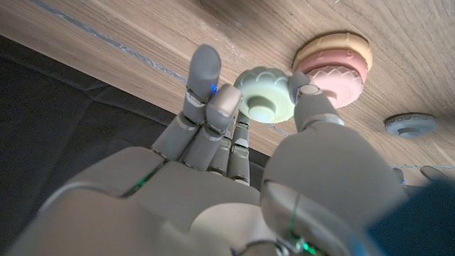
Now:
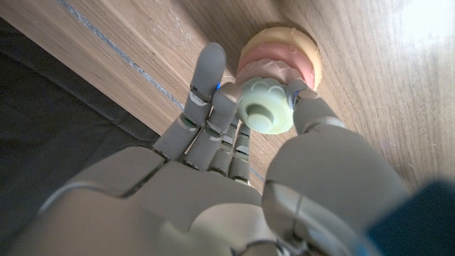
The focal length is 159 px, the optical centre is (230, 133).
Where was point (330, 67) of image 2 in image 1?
[376, 47]
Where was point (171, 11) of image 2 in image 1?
[229, 43]
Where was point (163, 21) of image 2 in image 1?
[221, 51]
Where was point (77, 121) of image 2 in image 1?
[158, 138]
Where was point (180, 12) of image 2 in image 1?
[236, 42]
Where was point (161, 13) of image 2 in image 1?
[220, 46]
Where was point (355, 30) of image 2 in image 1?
[397, 16]
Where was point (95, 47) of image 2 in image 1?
[164, 80]
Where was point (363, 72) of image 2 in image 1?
[411, 44]
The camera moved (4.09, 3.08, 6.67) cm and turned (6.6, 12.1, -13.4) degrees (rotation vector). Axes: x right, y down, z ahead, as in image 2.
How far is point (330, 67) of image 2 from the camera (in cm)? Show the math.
Same point in image 1: (376, 47)
Lens distortion: small, but non-square pixels can throw off triangulation
Estimated depth ≈ 16.4 cm
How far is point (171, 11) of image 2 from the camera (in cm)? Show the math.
Same point in image 1: (229, 43)
Lens distortion: small, but non-square pixels can throw off triangulation
Estimated depth ≈ 18.6 cm
